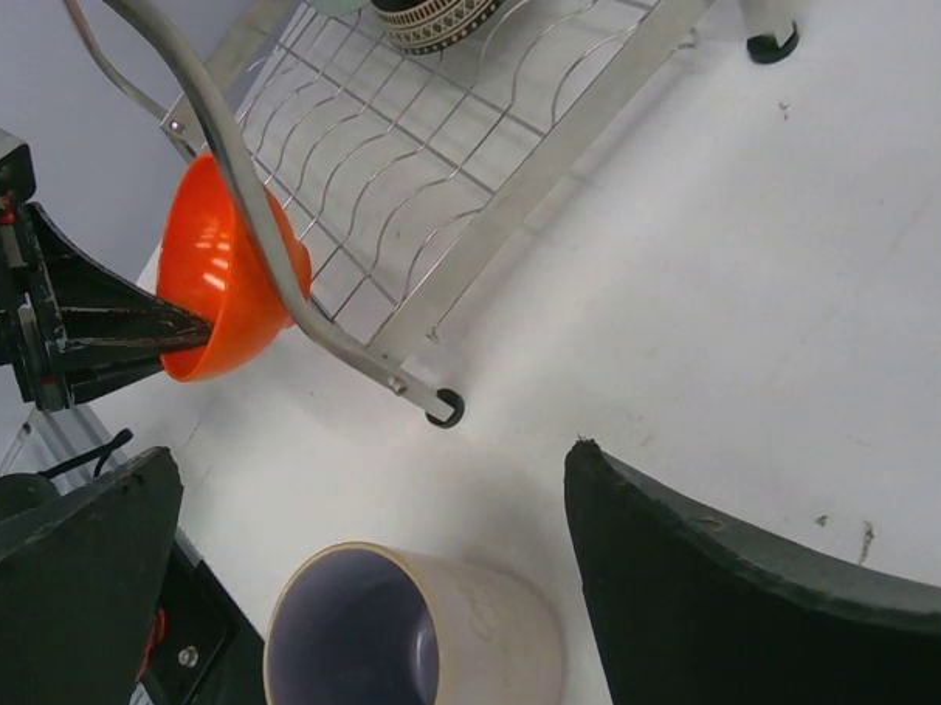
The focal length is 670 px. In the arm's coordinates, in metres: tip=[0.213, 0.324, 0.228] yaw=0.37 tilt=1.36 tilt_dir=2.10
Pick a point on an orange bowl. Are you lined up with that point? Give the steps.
Orange bowl: at (189, 275)
Where the gripper would land if it went straight down: (653, 571)
Offset right in the image ≈ -0.184 m
Offset up in the image ≈ 0.159 m
Image right, in the arm's axes = (cos(yaw), sin(yaw)) = (cos(0.37), sin(0.37)) = (0.932, 0.362)
Image up, in the arm's axes = (-sin(yaw), cos(yaw)) = (-0.362, 0.932)
Move = offset right × image right + offset up × image up = -0.184 × (0.932, 0.362) + 0.159 × (-0.362, 0.932) = (-0.229, 0.082) m
Target = tip + move = (0.213, 0.324) + (-0.229, 0.082) = (-0.016, 0.406) m
Length of the move = √((-0.229)² + 0.082²) = 0.243 m
Lined up (within 0.02 m)? 0.243 ≥ 0.02, so no
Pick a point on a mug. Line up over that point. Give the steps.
Mug: at (414, 642)
Where the gripper would land if it went straight down: (653, 571)
Offset right in the image ≈ -0.114 m
Offset up in the image ≈ -0.028 m
Image right, in the arm's axes = (cos(yaw), sin(yaw)) = (cos(0.37), sin(0.37)) = (0.932, 0.362)
Image up, in the arm's axes = (-sin(yaw), cos(yaw)) = (-0.362, 0.932)
Move = offset right × image right + offset up × image up = -0.114 × (0.932, 0.362) + (-0.028) × (-0.362, 0.932) = (-0.096, -0.067) m
Target = tip + move = (0.213, 0.324) + (-0.096, -0.067) = (0.117, 0.257) m
Length of the move = √((-0.096)² + (-0.067)²) = 0.117 m
Lined up to begin with (within 0.02 m)? 0.117 ≥ 0.02, so no
